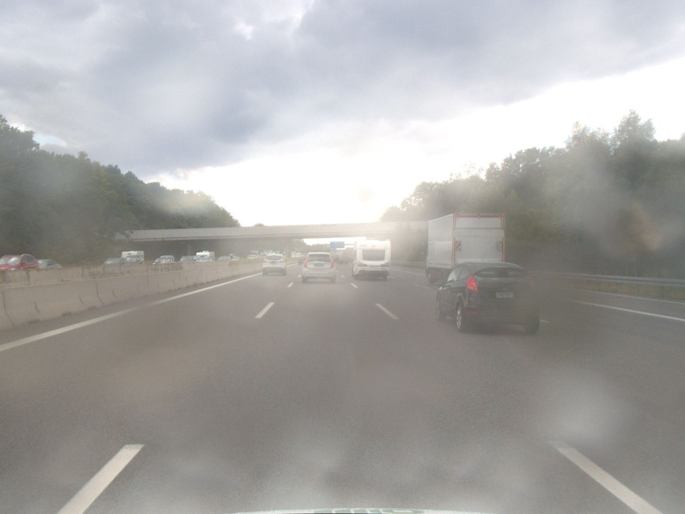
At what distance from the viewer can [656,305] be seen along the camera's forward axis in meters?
24.1

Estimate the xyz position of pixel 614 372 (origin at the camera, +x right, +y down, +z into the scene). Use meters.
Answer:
(3.81, 1.54, 9.74)

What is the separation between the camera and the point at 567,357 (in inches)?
470

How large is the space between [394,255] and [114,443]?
39140mm

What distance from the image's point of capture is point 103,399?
7.65m

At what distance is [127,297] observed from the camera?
22.6m

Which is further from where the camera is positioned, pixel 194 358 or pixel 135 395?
pixel 194 358

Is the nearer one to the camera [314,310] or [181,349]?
[181,349]

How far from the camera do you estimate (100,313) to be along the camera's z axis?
18429 millimetres

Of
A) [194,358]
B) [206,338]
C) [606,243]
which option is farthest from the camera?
[606,243]

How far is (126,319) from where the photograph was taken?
17.1m

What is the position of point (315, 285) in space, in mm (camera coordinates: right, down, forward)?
(-1496, 1501, 38339)

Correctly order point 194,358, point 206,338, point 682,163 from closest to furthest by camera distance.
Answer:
point 194,358 < point 206,338 < point 682,163

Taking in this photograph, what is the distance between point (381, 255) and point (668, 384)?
118 ft

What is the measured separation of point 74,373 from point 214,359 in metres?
2.20

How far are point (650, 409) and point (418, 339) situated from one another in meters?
6.31

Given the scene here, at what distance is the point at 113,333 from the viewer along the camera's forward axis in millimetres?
13775

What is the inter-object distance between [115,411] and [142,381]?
1677mm

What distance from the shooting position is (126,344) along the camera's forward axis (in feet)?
41.0

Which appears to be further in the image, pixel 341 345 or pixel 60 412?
pixel 341 345

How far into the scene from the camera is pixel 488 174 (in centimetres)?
3203

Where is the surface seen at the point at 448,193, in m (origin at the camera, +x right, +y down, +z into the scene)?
(4.89, -2.80, 32.16)

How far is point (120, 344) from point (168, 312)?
23.4ft
